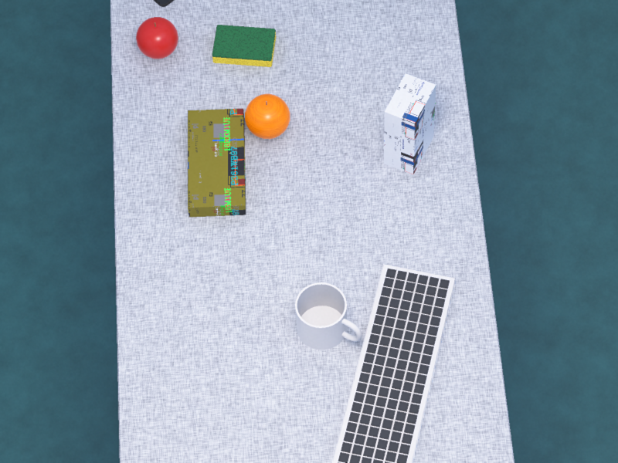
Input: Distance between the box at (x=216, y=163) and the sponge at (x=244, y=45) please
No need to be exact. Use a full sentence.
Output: distance from the box at (x=216, y=163) to the sponge at (x=244, y=45) is roughly 0.3 m
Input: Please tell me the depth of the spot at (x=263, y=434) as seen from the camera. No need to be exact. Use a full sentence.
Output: The depth of the spot at (x=263, y=434) is 3.4 m.
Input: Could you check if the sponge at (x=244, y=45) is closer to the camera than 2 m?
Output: nope
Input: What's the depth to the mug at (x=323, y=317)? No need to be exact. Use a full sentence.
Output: From the viewpoint of this photo, the mug at (x=323, y=317) is 3.5 m away.
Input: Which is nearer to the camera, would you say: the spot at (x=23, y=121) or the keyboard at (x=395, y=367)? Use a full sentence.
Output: In the comparison between the spot at (x=23, y=121) and the keyboard at (x=395, y=367), the closer to the camera is the keyboard at (x=395, y=367).
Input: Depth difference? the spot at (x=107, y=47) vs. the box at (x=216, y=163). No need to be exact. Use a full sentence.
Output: The front-to-back separation from the box at (x=216, y=163) back to the spot at (x=107, y=47) is 1.2 m.
